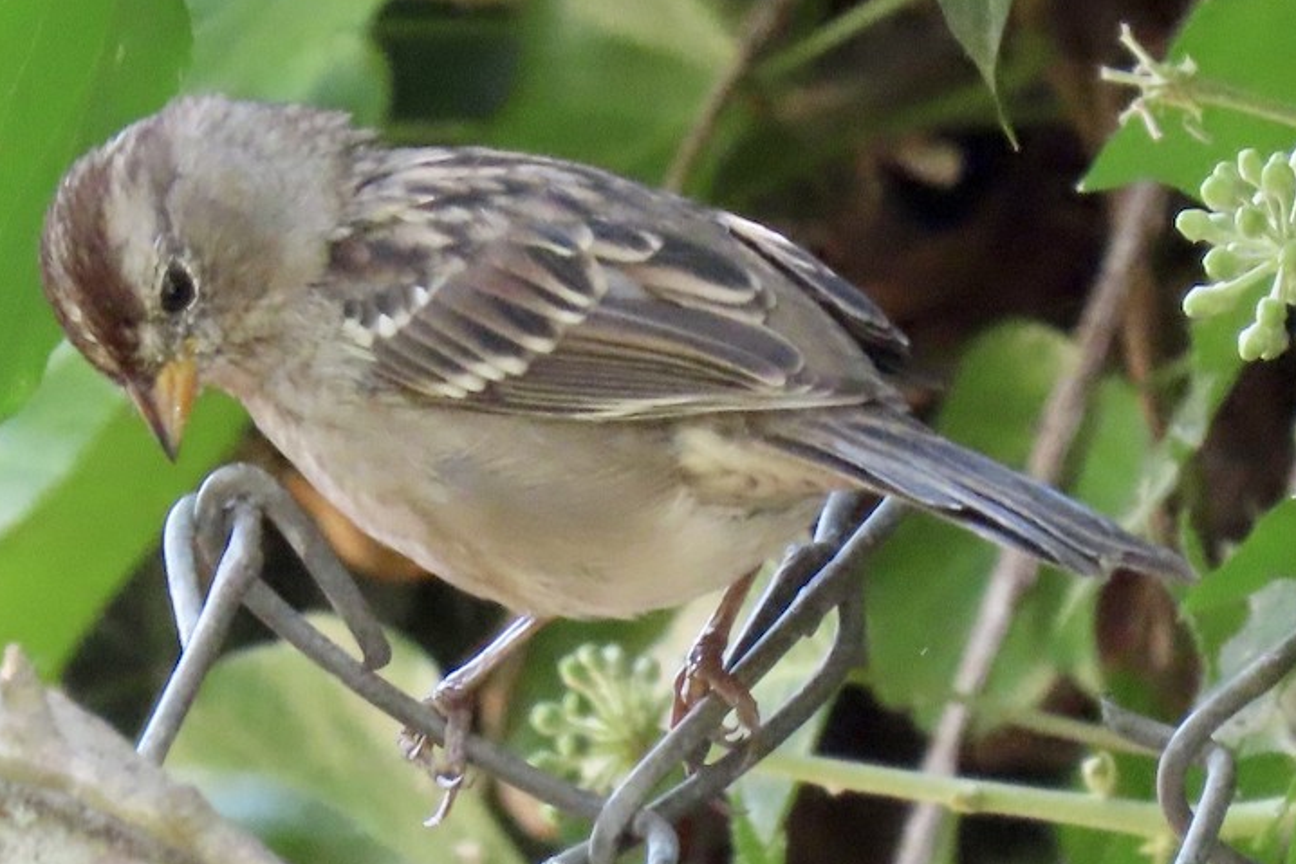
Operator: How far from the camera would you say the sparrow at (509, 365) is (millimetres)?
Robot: 494 mm
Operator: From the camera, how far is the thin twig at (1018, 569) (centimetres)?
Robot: 52.4 cm
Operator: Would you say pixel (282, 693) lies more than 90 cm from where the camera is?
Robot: No
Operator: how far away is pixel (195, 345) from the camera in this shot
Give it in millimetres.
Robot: 510 mm
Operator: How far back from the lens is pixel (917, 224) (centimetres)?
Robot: 63.7 cm
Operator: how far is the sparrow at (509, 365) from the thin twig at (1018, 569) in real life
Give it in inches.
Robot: 3.1 in
